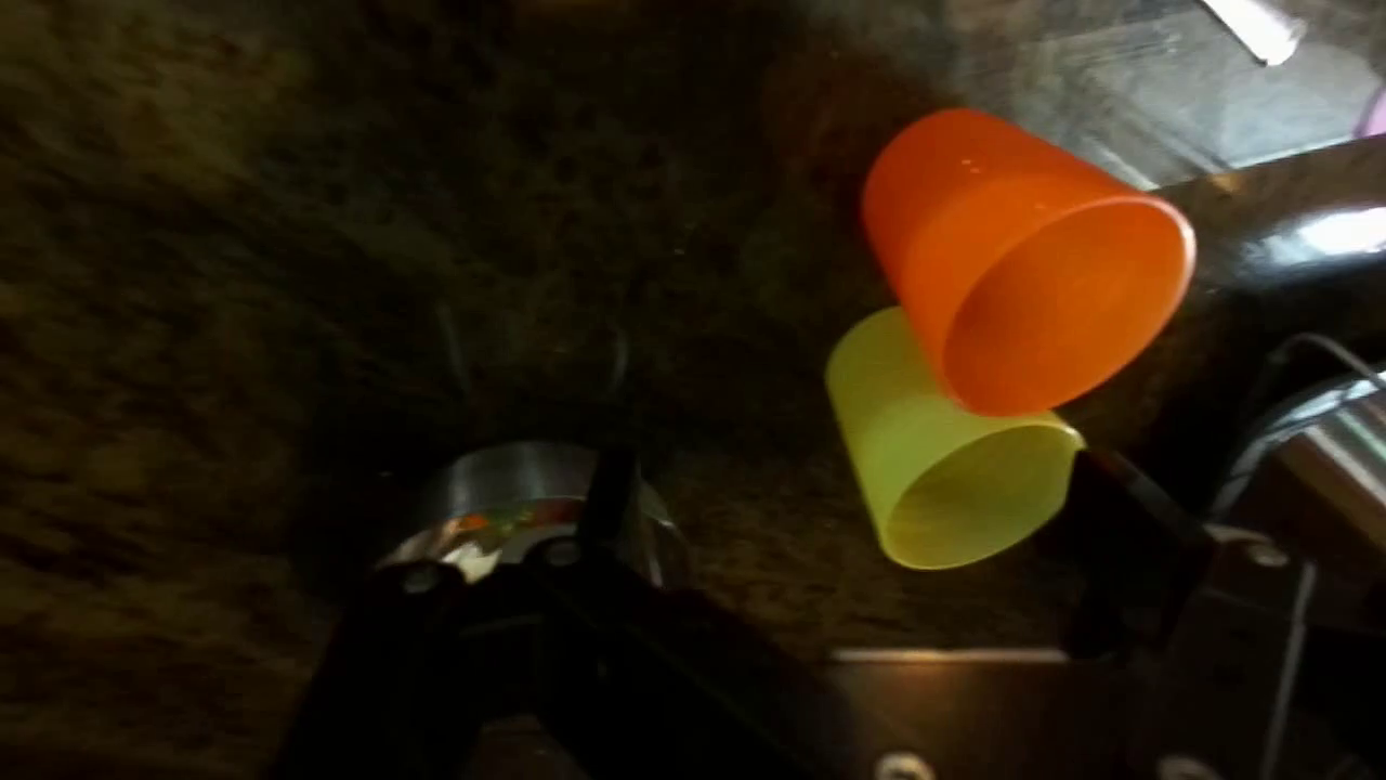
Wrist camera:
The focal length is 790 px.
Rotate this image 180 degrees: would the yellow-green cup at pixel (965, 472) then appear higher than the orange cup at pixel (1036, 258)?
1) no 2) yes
2
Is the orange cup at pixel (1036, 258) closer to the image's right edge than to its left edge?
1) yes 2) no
1
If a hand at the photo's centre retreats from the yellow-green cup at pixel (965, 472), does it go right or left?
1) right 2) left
2
